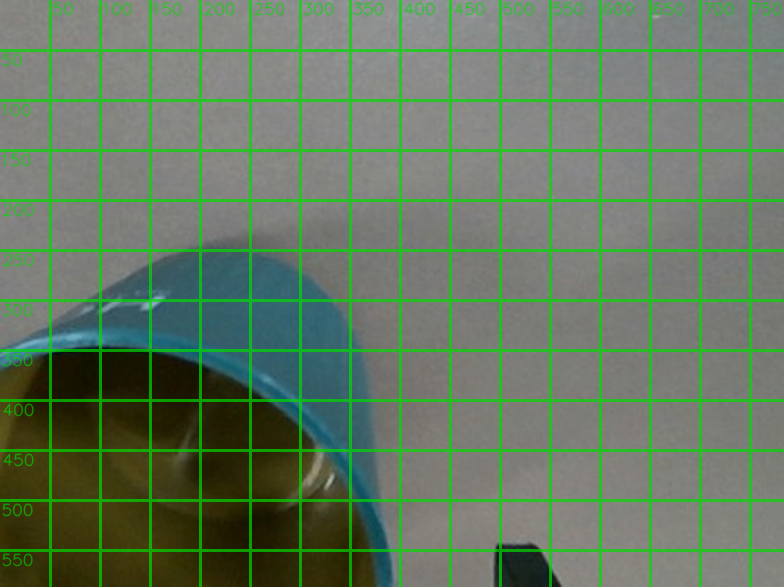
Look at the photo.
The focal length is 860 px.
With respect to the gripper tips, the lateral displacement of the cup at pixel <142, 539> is 0.026m to the left.
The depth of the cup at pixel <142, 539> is 0.204m.
